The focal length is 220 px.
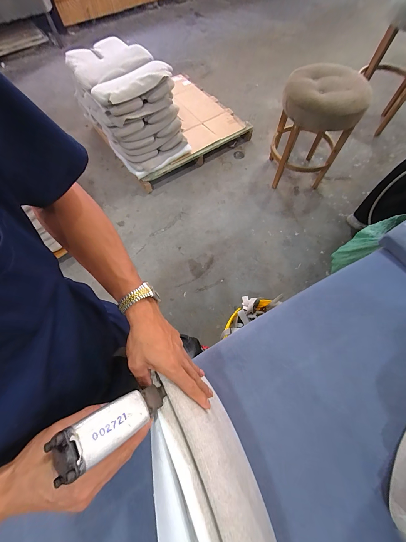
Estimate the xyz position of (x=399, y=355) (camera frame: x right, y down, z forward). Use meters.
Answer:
(0.425, 0.183, 0.478)

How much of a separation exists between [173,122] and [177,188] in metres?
0.42

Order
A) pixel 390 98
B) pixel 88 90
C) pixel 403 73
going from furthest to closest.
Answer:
pixel 390 98, pixel 403 73, pixel 88 90

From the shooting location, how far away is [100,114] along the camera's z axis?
1.31 metres

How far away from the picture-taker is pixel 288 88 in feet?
3.87

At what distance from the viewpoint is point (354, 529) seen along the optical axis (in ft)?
1.25

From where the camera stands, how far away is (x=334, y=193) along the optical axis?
5.280ft

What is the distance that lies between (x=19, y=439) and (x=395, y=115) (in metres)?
2.67

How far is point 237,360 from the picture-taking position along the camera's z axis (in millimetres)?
500

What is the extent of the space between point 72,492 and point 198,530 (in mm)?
142

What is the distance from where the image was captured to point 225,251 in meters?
1.48

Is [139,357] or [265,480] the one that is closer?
[139,357]

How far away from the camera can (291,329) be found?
1.721 feet

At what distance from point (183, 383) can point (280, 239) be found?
133.2 centimetres

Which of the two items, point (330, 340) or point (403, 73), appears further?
point (403, 73)

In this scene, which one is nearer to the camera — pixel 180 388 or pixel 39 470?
pixel 39 470

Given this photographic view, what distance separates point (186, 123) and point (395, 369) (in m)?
2.04

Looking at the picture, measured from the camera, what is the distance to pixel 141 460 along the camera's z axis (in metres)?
0.42

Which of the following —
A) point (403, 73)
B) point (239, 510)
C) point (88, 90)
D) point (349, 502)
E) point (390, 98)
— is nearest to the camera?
point (239, 510)

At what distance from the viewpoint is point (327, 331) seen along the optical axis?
51.6 centimetres

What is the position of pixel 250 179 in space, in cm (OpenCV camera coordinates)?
(37.5, -71.8, 173.0)

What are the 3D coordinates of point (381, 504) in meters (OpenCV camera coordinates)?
(0.315, 0.412, 0.390)

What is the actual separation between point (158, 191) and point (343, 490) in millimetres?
1740
